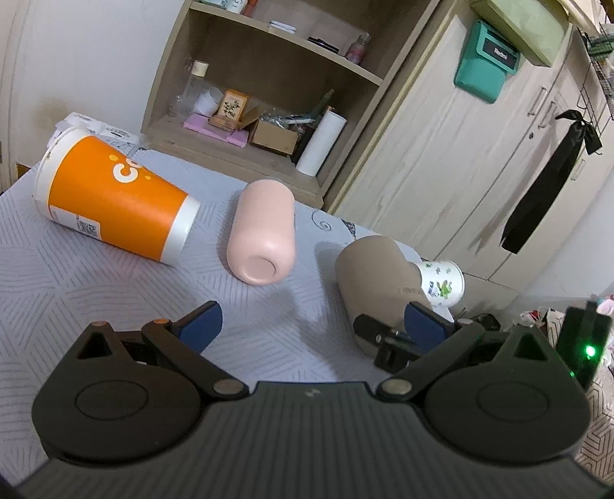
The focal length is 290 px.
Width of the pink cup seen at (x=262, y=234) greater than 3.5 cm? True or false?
True.

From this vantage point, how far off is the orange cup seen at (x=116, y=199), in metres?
~0.169 m.

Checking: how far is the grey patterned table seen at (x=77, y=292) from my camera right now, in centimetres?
~15.4 cm.

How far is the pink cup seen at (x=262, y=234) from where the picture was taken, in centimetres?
~22.9 cm.

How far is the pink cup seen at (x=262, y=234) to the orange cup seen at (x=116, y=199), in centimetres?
~11.9 cm.

